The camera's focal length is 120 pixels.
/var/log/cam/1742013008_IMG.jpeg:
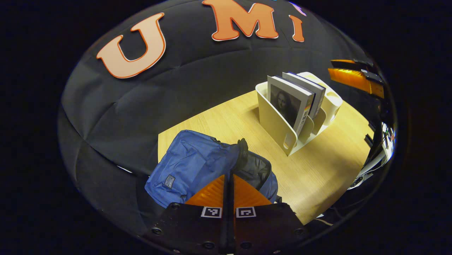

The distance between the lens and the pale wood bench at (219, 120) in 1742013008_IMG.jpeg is 57 centimeters.
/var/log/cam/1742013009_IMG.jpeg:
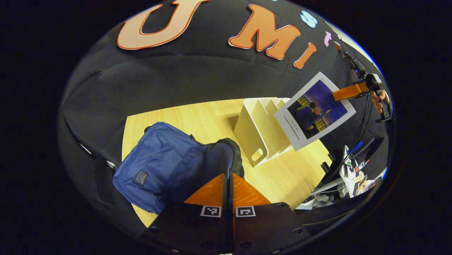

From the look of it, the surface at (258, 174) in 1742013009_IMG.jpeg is 43 centimeters from the camera.
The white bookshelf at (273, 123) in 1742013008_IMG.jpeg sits 38 centimeters from the camera.
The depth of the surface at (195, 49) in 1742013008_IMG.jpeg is 33 centimeters.
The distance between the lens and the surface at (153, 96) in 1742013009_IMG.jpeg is 43 centimeters.
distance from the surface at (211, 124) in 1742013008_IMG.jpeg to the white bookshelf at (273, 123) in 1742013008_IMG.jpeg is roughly 30 centimeters
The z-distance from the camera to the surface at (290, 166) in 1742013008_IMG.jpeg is 34 centimeters.
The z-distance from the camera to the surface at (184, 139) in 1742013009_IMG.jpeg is 36 centimeters.
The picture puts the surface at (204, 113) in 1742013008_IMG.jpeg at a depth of 63 centimeters.
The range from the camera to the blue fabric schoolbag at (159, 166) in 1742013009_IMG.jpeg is 28 centimeters.
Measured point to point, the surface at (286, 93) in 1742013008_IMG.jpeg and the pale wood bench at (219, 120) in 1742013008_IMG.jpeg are 36 centimeters apart.
